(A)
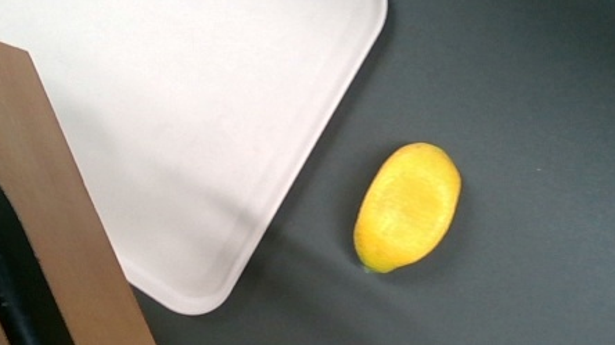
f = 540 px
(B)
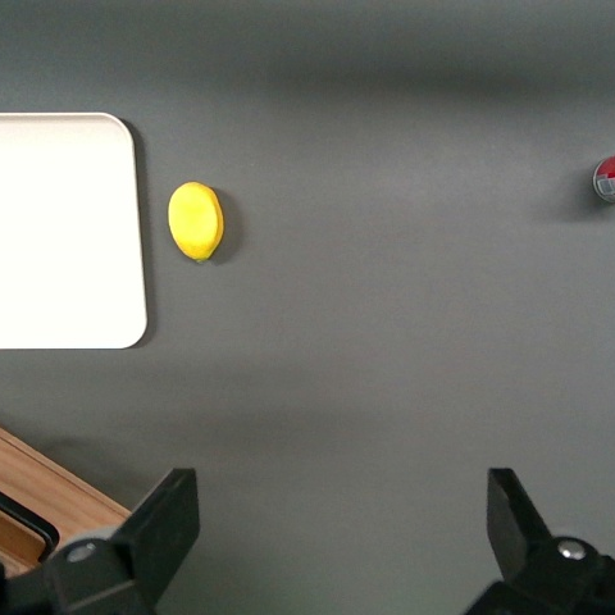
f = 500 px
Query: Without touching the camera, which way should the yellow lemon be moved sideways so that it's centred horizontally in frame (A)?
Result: left
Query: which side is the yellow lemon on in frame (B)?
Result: left
